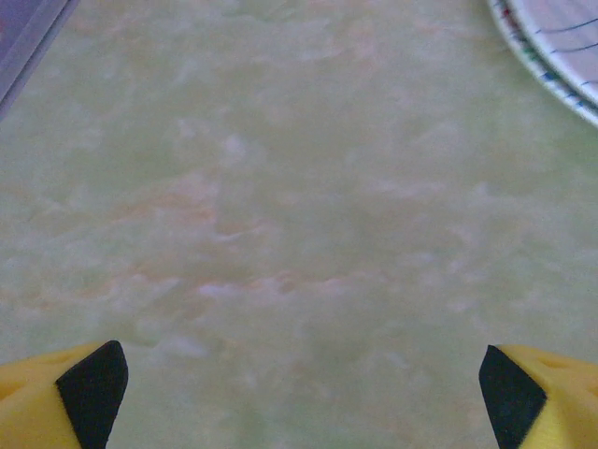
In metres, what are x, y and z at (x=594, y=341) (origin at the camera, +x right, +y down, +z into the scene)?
(0.110, 0.044, 0.135)

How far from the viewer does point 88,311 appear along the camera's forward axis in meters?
0.154

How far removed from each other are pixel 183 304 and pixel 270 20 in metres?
0.163

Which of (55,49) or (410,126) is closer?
(410,126)

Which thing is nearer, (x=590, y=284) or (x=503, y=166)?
(x=590, y=284)

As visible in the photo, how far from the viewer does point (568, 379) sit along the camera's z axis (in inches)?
2.74

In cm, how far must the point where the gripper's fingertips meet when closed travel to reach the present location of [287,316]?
5.3

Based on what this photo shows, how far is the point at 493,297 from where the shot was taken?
143 mm

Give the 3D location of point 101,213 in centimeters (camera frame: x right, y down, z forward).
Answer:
(-9.2, -0.5, 17.1)

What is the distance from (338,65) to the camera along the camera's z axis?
19.3cm

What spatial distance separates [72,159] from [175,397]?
127mm

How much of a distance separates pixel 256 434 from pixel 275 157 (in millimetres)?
116

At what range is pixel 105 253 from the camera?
163 millimetres

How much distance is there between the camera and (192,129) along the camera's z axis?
184 millimetres

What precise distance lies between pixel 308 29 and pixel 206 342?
0.171m

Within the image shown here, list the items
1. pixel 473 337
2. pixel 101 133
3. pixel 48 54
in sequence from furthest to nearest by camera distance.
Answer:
pixel 48 54 → pixel 101 133 → pixel 473 337

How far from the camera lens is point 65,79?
0.668 ft

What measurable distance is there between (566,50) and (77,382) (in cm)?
21.2

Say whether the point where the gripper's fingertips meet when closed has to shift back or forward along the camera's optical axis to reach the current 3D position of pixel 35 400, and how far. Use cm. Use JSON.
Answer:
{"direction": "back", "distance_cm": 3.1}

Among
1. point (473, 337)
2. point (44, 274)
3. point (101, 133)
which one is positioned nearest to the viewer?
point (473, 337)

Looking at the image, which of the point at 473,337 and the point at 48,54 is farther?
the point at 48,54

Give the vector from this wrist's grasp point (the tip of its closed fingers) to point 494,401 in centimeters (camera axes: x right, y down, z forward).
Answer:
(4.6, 1.3, -0.8)

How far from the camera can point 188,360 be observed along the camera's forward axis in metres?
0.144

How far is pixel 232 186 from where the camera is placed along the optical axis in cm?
17.0

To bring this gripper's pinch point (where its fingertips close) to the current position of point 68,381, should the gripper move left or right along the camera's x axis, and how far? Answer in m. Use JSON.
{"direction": "left", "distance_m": 0.047}

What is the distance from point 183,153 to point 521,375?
6.31 inches

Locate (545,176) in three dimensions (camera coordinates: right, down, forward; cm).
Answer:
(10.9, -2.1, 16.1)
